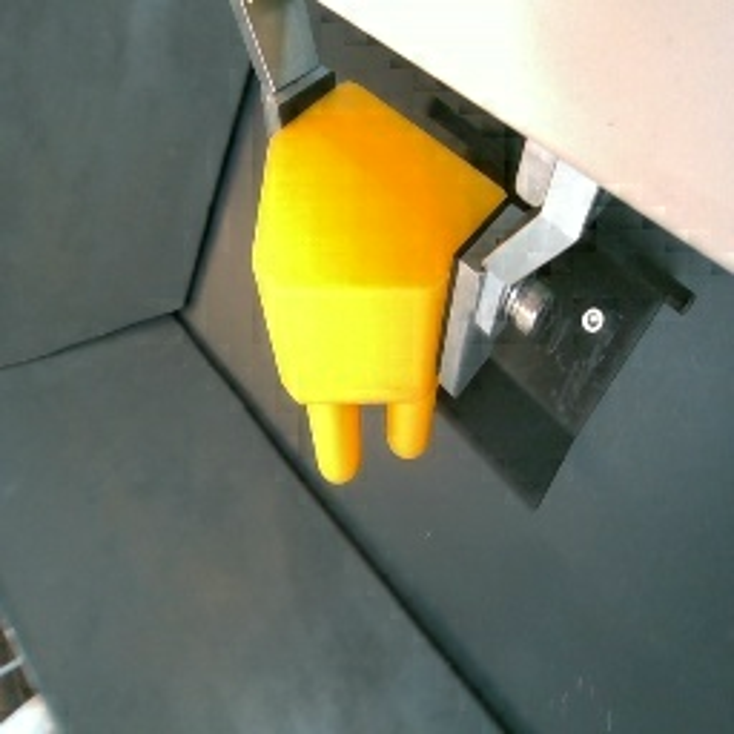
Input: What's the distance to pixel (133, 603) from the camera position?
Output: 32.6 centimetres
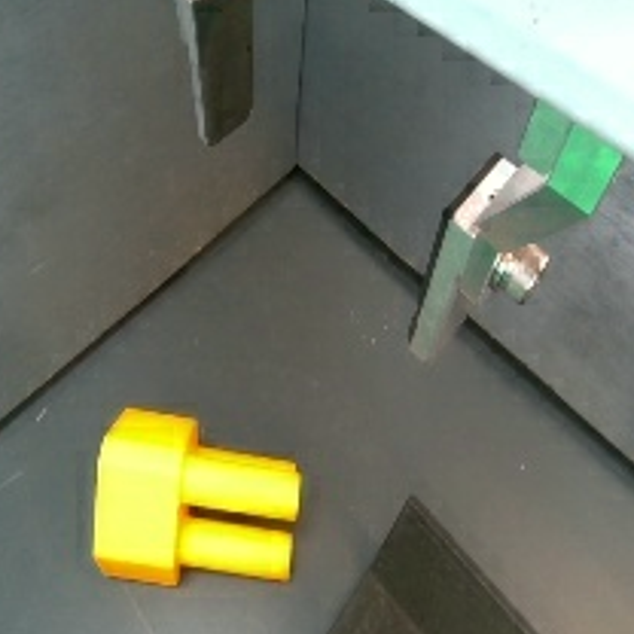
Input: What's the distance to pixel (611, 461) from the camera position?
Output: 31.0 centimetres
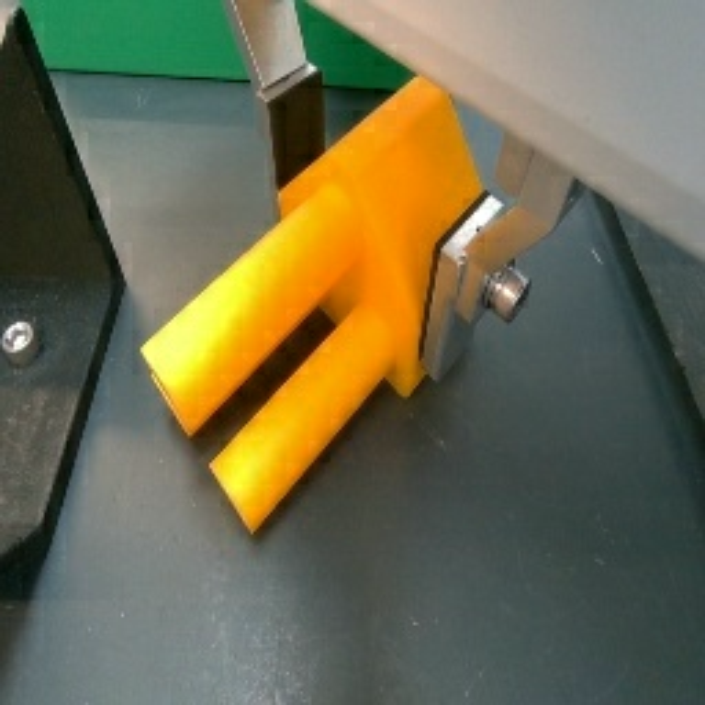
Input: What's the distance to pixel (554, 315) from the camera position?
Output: 17.2 centimetres
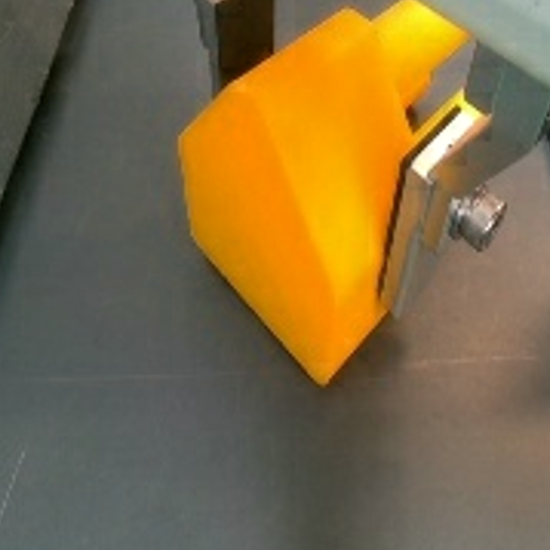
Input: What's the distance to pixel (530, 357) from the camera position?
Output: 14.4 centimetres
